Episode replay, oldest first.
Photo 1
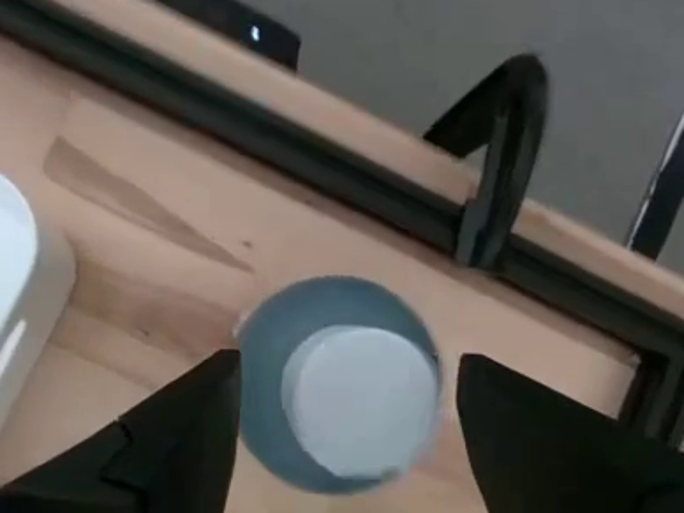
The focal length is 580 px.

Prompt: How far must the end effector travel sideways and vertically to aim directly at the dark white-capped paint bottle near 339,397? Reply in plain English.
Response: It needs 0.2 cm to the left and 0.7 cm down.

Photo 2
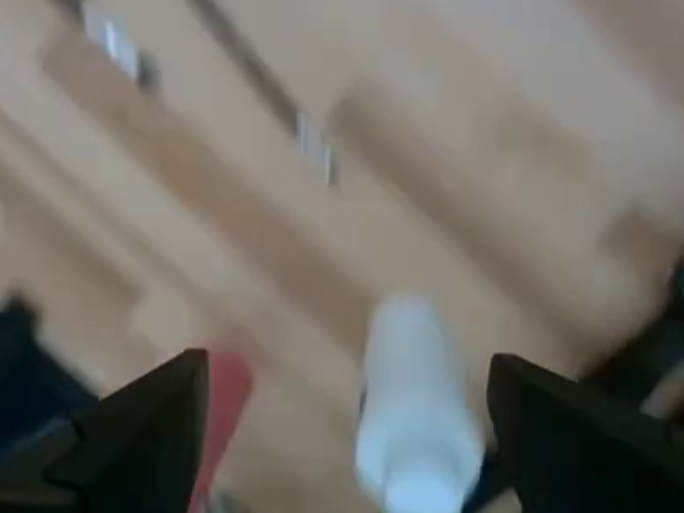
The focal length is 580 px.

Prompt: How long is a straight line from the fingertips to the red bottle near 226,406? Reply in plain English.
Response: About 22.6 cm straight-line.

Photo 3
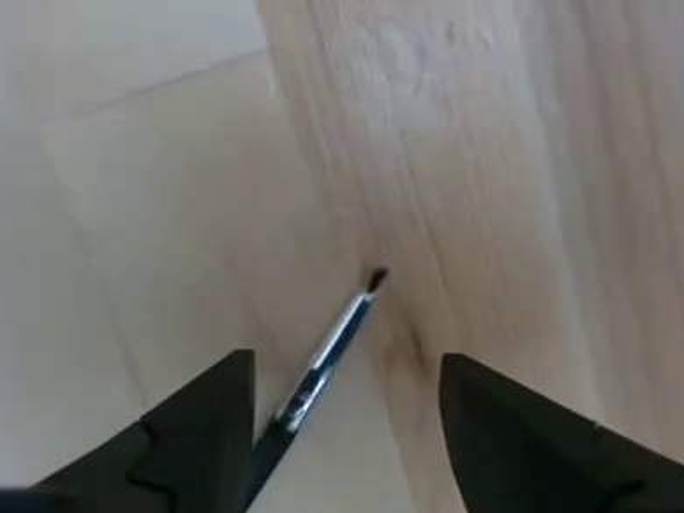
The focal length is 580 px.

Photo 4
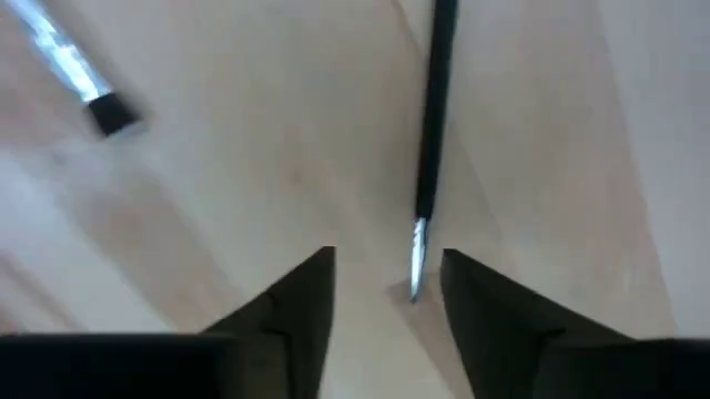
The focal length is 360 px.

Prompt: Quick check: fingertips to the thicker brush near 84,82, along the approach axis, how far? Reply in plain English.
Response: Approx. 1.6 cm.

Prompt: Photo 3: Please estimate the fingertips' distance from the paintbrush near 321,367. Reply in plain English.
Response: 0.8 cm in a straight line.

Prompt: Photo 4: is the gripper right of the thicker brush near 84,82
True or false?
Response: True

